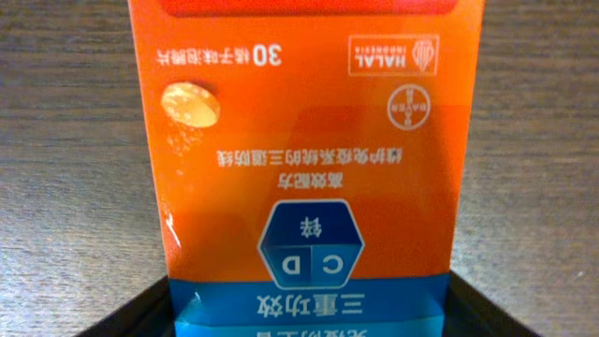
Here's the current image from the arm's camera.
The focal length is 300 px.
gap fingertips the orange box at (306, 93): 6 centimeters
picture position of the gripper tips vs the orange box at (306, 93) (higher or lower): lower
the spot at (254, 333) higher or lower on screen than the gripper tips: lower
